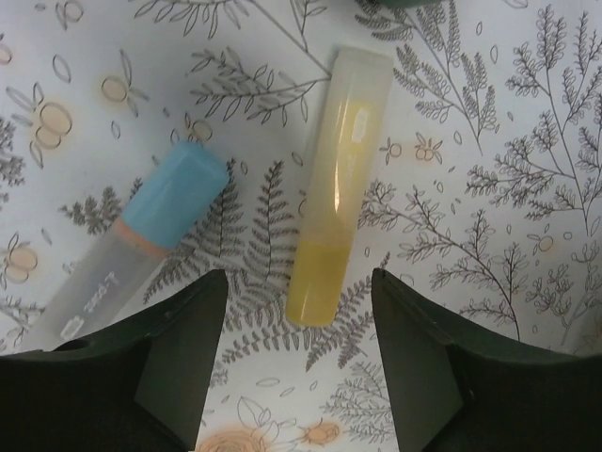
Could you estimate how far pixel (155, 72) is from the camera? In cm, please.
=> Estimated at 13.5 cm.
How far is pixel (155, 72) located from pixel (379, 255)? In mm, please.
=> I get 126 mm.
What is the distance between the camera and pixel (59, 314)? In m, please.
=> Estimated at 0.151 m.
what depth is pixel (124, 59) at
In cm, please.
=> 13.2 cm.
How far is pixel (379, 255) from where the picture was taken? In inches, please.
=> 7.2 in or so.
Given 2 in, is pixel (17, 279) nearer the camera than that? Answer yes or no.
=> No
